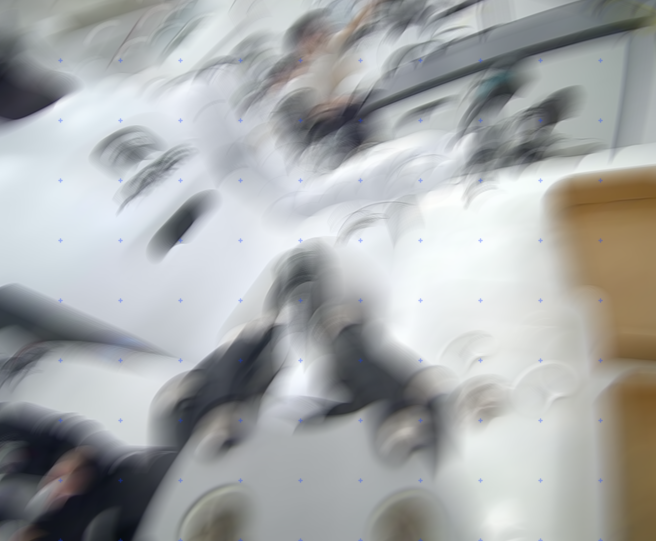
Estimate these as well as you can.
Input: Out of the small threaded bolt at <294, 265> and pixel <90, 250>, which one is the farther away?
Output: The more distant is pixel <90, 250>.
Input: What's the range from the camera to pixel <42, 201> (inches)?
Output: Its depth is about 6.8 inches.
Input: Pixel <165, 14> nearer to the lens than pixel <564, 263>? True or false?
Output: false
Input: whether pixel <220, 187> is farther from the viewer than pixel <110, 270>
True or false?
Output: true
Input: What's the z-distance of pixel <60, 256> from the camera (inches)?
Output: It's roughly 6.9 inches from the lens.
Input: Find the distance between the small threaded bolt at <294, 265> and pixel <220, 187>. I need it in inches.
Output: Looks like 8.4 inches.
